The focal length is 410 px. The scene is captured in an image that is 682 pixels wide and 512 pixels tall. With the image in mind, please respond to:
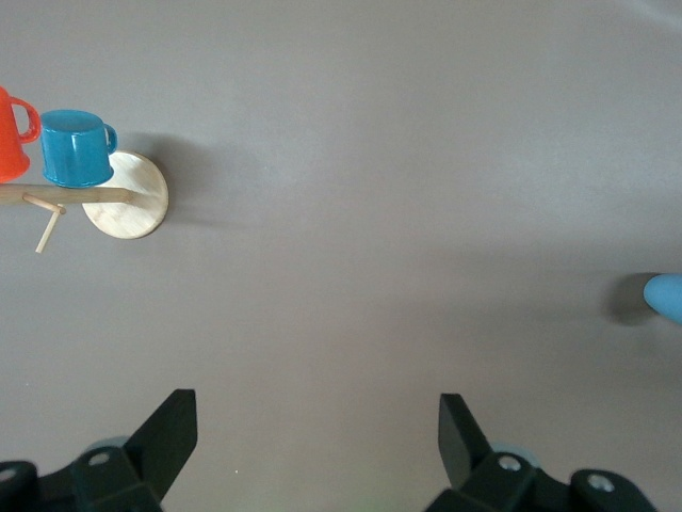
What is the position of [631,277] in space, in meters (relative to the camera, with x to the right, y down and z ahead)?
(0.435, 0.026, 0.620)

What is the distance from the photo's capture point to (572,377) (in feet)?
2.119

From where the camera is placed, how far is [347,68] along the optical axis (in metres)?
0.588

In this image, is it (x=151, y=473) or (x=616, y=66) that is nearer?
(x=151, y=473)

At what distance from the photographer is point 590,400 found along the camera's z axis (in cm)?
65.1

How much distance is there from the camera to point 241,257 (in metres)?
0.633

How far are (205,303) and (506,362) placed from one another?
0.481 metres

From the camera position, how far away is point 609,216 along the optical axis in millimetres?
608

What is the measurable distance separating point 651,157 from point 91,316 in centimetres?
88.4

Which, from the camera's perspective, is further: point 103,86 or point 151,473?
point 103,86

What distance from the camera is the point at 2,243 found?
640mm

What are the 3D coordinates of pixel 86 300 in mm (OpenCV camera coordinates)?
(-408, 63, 650)

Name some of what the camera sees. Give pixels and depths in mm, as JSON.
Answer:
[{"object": "cup", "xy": [665, 297], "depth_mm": 565}]

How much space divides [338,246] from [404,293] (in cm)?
12.4

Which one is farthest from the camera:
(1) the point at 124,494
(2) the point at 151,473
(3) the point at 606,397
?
(3) the point at 606,397

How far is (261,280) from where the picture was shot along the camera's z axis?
63.7cm

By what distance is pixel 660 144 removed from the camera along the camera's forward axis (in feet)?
1.935

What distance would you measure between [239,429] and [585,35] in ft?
2.581
